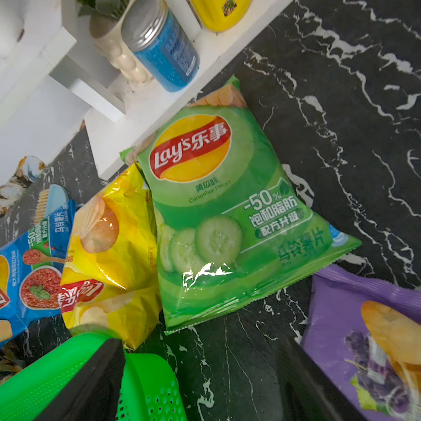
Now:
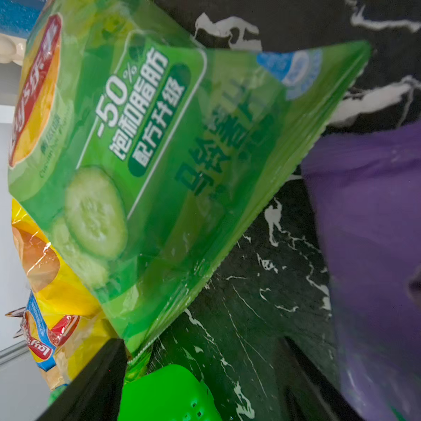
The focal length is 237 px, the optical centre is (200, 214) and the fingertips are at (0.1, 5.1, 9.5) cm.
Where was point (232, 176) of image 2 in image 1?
[295, 260]
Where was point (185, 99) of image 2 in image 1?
[296, 222]
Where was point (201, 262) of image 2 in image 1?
[257, 290]
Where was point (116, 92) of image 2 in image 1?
[265, 197]
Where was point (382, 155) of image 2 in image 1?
[350, 282]
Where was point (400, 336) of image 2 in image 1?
[334, 359]
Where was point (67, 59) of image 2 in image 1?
[234, 158]
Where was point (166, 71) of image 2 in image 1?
[294, 208]
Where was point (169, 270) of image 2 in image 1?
[238, 287]
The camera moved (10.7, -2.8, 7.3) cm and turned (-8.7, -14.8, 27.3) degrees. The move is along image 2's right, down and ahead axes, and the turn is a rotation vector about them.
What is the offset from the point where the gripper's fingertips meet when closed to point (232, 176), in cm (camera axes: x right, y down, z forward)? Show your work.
Same point in image 1: (295, 260)
Lens distortion: small
Corrected for the turn = (295, 260) rotated by (8.7, 14.8, -27.3) degrees = (378, 157)
Disparity in x = 378 - 232 = 146 px
Pixels from centre = 378 - 200 = 178 px
Depth = (focal length * move right - pixels from centre * move ahead) / disparity = (237 * 10.7 - 178 * 7.3) / 146 = (2535.9 - 1299.4) / 146 = 1236.5 / 146 = 8.5 cm
Right of the camera = (x - centre x) * depth / focal length = (232 - 200) * 8.5 / 237 = 1.1 cm
Down from the camera = (y - centre y) * depth / focal length = (176 - 214) * 8.5 / 237 = -1.4 cm
Offset = (right, down, depth) - fingertips = (1.1, -1.4, 8.5) - (0.1, 5.1, 9.5) = (1.0, -6.5, -1.0) cm
Between the fingers? no
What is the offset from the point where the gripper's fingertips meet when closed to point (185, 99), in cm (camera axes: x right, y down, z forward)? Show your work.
Same point in image 1: (296, 222)
Lens distortion: small
Corrected for the turn = (296, 222) rotated by (8.7, 14.8, -27.3) degrees = (360, 116)
Disparity in x = 360 - 185 = 175 px
Pixels from centre = 360 - 200 = 160 px
Depth = (focal length * move right - pixels from centre * move ahead) / disparity = (237 * 10.7 - 160 * 7.3) / 175 = (2535.9 - 1168) / 175 = 1367.9 / 175 = 7.8 cm
Right of the camera: about -0.5 cm
Down from the camera: about -3.5 cm
Offset = (right, down, depth) - fingertips = (-0.5, -3.5, 7.8) - (0.1, 5.1, 9.5) = (-0.6, -8.6, -1.7) cm
Between the fingers? no
